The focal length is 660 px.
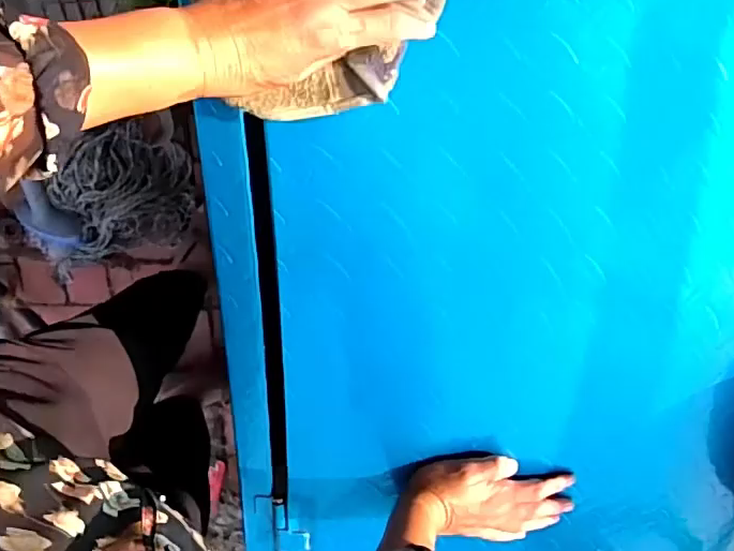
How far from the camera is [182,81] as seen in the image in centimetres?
34.5

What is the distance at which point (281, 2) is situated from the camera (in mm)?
354

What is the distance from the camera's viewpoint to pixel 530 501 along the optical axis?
1.995 ft

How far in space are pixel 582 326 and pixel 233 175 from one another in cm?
31.1

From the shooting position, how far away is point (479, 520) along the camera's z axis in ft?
2.012

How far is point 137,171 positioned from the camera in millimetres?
1065

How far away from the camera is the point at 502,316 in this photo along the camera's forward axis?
0.529 meters

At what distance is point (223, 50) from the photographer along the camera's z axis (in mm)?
354

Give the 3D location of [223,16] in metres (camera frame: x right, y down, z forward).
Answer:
(-0.074, -0.150, 0.354)

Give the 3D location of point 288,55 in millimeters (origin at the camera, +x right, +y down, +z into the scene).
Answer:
(-40, -125, 363)

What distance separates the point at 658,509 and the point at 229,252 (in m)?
0.535

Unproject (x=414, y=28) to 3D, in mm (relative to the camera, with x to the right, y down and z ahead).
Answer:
(37, -151, 392)

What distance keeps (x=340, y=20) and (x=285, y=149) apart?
125 millimetres

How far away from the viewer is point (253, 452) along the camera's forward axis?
0.636 m

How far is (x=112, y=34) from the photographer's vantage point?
0.309 meters
